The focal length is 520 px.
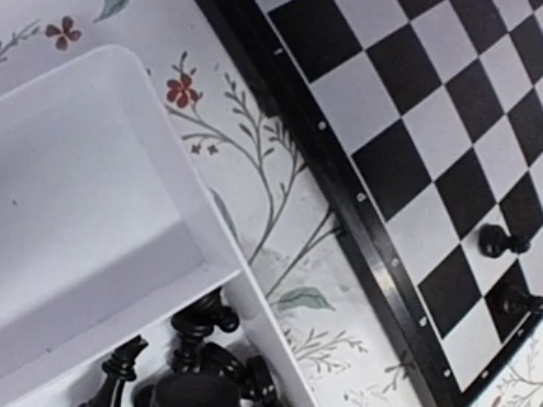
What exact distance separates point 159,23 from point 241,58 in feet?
0.112

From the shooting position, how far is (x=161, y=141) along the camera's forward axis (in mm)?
171

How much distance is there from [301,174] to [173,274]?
0.065 metres

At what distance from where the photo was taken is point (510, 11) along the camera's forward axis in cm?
24.6

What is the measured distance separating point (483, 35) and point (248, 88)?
0.416 ft

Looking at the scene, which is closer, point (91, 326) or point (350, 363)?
point (91, 326)

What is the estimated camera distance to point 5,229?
16.0 centimetres

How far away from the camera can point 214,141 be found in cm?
19.3

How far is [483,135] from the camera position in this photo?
231 mm

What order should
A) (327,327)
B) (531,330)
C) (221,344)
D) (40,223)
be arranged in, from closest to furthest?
(40,223), (221,344), (327,327), (531,330)

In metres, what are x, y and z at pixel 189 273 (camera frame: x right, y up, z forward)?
(-0.030, -0.026, 0.186)

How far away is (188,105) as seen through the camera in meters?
0.189

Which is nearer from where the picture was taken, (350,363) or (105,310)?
(105,310)

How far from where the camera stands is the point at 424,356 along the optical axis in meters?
0.216

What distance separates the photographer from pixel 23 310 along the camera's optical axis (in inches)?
6.35

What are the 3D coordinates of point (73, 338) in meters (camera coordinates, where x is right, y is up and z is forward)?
(-0.069, -0.048, 0.169)

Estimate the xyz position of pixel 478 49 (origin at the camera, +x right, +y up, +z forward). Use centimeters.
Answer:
(10.3, 7.4, 23.3)

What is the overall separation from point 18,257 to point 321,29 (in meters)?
0.142

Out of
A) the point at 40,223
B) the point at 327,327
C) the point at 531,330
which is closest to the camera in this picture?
the point at 40,223

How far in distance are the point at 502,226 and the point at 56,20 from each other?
0.218 metres

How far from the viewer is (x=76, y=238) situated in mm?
171

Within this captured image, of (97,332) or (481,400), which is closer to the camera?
(97,332)

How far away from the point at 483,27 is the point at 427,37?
42 mm
